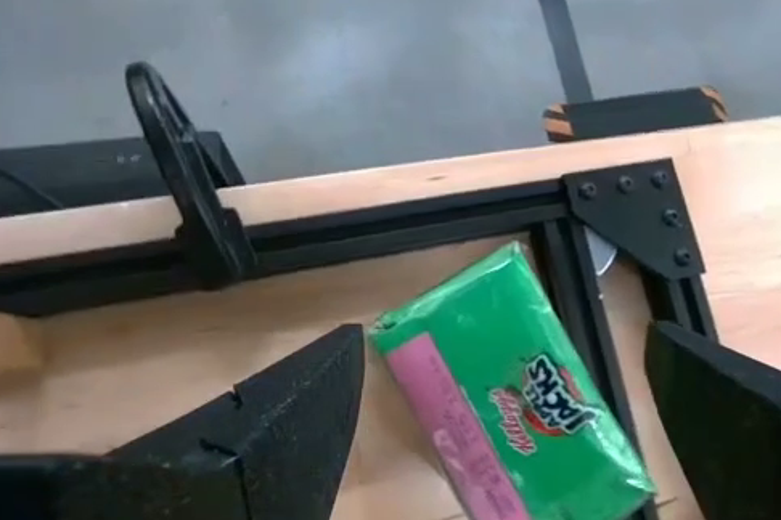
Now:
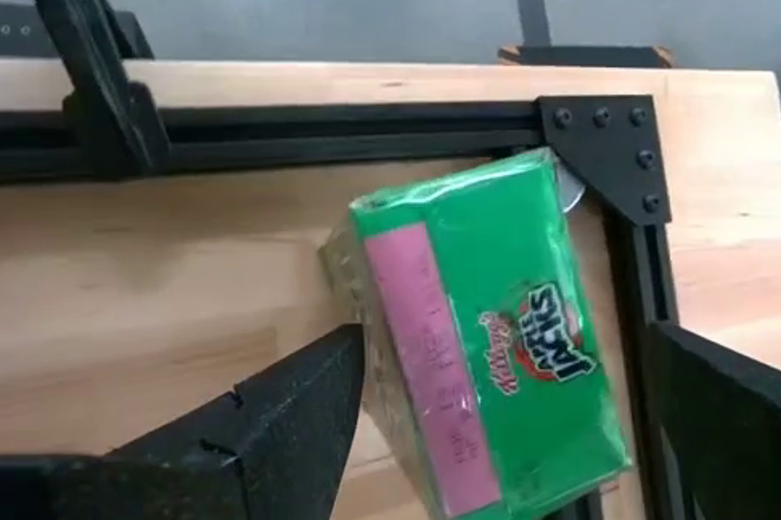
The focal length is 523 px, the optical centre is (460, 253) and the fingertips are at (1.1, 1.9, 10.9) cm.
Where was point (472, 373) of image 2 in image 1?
[493, 442]
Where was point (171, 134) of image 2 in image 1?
[255, 245]
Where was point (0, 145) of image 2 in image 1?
[131, 269]
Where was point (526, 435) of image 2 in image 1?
[551, 486]
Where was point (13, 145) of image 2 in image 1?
[140, 268]
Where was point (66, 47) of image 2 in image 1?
[177, 190]
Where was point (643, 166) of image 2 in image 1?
[669, 224]
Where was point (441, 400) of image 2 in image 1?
[474, 470]
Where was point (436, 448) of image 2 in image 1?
[477, 508]
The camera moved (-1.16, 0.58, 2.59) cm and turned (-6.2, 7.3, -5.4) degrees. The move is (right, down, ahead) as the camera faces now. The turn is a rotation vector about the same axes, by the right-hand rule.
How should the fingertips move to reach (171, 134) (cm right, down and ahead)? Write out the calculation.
Same point in image 1: (255, 245)
Lens distortion: small, but the parallax is too slight for a reliable depth
Estimated depth ≈ 17.6 cm
Right of the camera = (x - centre x) × depth / focal length = (171 - 460) × 17.6 / 523 = -9.7 cm
Down from the camera = (y - centre y) × depth / focal length = (134 - 253) × 17.6 / 523 = -4.0 cm
From the fingertips = (right, down, depth) - fingertips = (-9.7, -4.0, 17.6) - (1.1, 1.9, 10.9) = (-10.8, -5.9, 6.7) cm
Between the fingers? no
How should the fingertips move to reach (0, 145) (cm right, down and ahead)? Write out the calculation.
Same point in image 1: (131, 269)
Lens distortion: small
Corrected for the turn = (131, 269) rotated by (6.2, -7.3, 5.4) degrees = (30, 173)
Parallax in x = 30 - 0 = 30 px
Pixels from centre = 30 - 460 = -430 px
Depth = (focal length × move right - pixels from centre × move ahead) / parallax = (523 × (-1.16) - (-430) × 2.59) / 30 = (-606.68 - (-1113.7)) / 30 = 507.02 / 30 = 16.9 cm
Right of the camera ≈ -15.1 cm
Down from the camera ≈ -3.5 cm
From the fingertips = (right, down, depth) - fingertips = (-15.1, -3.5, 16.9) - (1.1, 1.9, 10.9) = (-16.2, -5.4, 6.0) cm
Between the fingers? no
